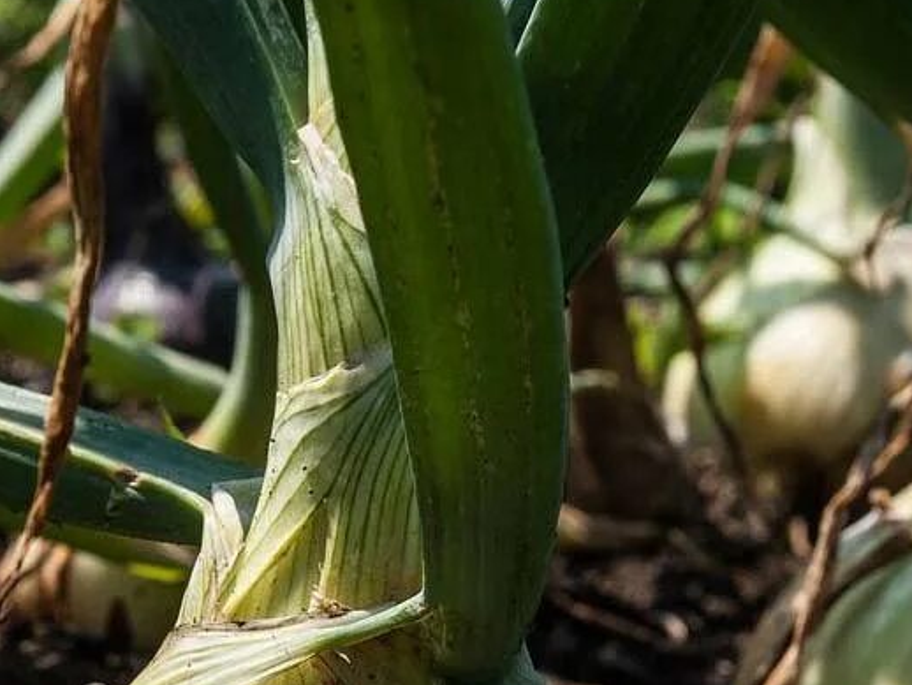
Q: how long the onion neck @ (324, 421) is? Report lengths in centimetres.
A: 6.6 cm
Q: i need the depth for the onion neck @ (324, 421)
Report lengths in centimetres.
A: 49.0 cm
